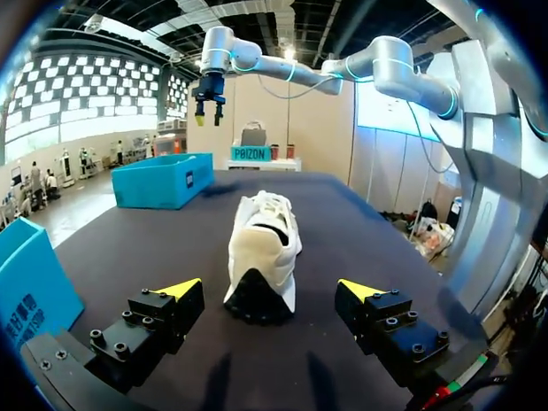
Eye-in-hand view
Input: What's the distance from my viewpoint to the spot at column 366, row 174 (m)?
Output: approximately 2.171 meters
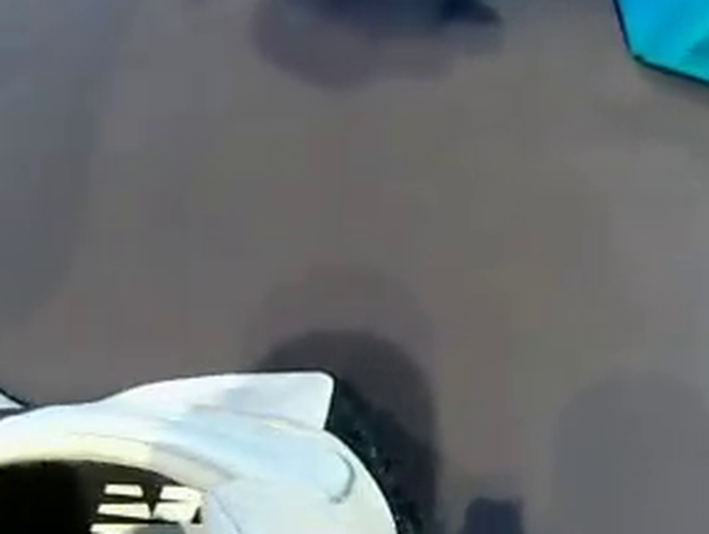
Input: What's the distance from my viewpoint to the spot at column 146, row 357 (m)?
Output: approximately 0.177 meters
